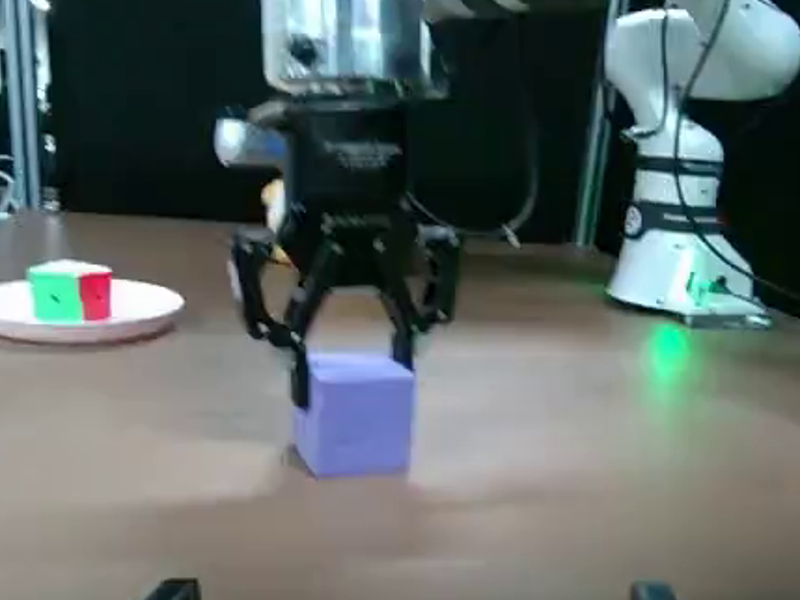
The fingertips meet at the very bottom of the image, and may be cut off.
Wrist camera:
Query: You're trying to reach the purple block. Move left or right?
Result: left
Query: Please tell me the depth of the purple block as seen from the camera.
Result: roughly 41.6 centimetres
